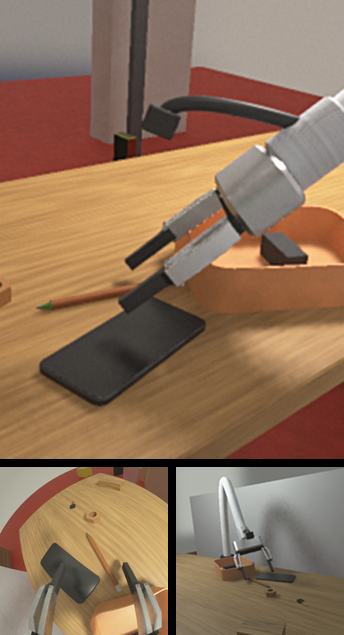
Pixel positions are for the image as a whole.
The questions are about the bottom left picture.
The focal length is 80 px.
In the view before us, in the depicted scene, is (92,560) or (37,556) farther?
(37,556)

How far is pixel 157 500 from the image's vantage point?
6.67 inches

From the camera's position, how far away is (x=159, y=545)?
5.25 inches

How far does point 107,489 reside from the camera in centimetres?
23.5

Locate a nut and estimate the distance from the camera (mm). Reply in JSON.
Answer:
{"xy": [92, 514], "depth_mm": 200}

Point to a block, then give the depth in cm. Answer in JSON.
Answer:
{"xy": [111, 483], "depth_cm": 20.8}

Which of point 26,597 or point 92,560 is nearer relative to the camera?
point 92,560

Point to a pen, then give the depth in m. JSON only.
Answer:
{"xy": [104, 563], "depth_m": 0.151}

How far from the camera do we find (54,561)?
7.26 inches

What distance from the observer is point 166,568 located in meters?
0.112

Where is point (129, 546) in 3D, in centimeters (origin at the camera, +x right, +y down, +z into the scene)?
(9.8, -0.9, 15.5)

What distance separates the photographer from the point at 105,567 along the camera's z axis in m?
0.148

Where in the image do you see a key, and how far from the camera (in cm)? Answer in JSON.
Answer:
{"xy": [72, 505], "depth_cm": 23.9}

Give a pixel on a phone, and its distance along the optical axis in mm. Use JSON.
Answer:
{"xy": [74, 576], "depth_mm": 160}

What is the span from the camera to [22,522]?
1.876 m

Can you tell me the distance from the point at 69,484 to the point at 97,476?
7.608 ft

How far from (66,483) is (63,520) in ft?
8.873

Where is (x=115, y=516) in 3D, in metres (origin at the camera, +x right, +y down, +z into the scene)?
(0.081, -0.090, 0.188)

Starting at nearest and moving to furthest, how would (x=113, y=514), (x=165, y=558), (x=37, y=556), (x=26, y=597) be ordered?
(x=165, y=558), (x=113, y=514), (x=37, y=556), (x=26, y=597)

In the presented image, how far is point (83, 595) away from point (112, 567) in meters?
0.081

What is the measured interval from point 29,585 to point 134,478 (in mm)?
2021

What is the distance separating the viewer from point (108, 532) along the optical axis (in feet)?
0.589
